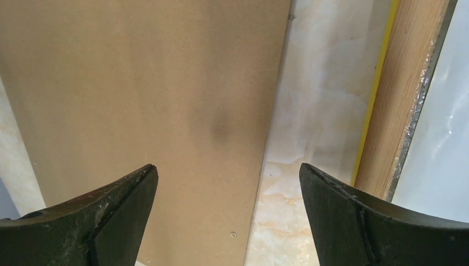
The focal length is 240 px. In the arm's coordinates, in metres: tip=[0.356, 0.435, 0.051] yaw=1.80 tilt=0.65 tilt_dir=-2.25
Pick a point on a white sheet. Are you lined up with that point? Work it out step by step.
White sheet: at (442, 138)
Where the gripper would land if lowered straight down: (244, 151)
Gap right in the image ~ 0.108 m
Gap up in the image ~ 0.028 m
Image right, in the arm's axes = (cos(yaw), sin(yaw)) = (cos(1.80), sin(1.80)) = (-0.227, 0.974)
Image up, in the arm's axes = (-sin(yaw), cos(yaw)) = (-0.974, -0.227)
Move = gap right * image right + gap up * image up = 0.108 * (-0.227, 0.974) + 0.028 * (-0.974, -0.227) = (-0.052, 0.099) m
New position = tip + move = (0.356, 0.435) + (-0.052, 0.099) = (0.304, 0.534) m
Length of the move = sqrt((-0.052)**2 + 0.099**2) = 0.112 m
Lined up (within 0.02 m)? 0.112 >= 0.02, so no
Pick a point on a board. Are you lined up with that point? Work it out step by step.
Board: at (149, 83)
Where the gripper would land if lowered straight down: (244, 151)
Gap right in the image ~ -0.077 m
Gap up in the image ~ 0.043 m
Image right, in the arm's axes = (cos(yaw), sin(yaw)) = (cos(1.80), sin(1.80)) = (-0.227, 0.974)
Image up, in the arm's axes = (-sin(yaw), cos(yaw)) = (-0.974, -0.227)
Move = gap right * image right + gap up * image up = -0.077 * (-0.227, 0.974) + 0.043 * (-0.974, -0.227) = (-0.024, -0.085) m
New position = tip + move = (0.356, 0.435) + (-0.024, -0.085) = (0.332, 0.350) m
Length of the move = sqrt((-0.024)**2 + (-0.085)**2) = 0.088 m
Lined up (within 0.02 m)? 0.088 >= 0.02, so no
